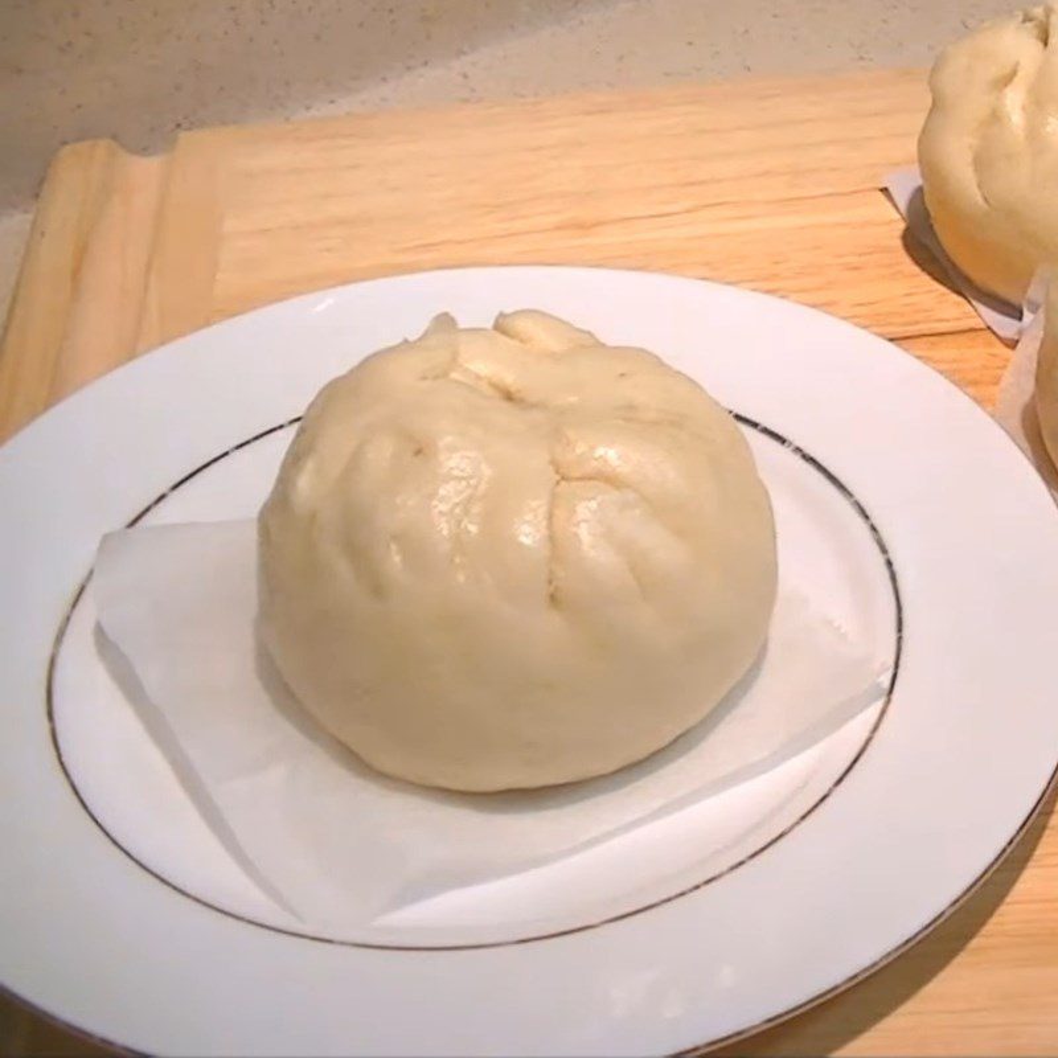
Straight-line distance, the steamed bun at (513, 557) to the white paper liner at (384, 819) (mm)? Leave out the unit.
59
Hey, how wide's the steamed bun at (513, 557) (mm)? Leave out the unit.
101
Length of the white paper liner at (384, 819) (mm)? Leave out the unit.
148
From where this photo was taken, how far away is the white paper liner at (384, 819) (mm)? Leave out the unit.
436
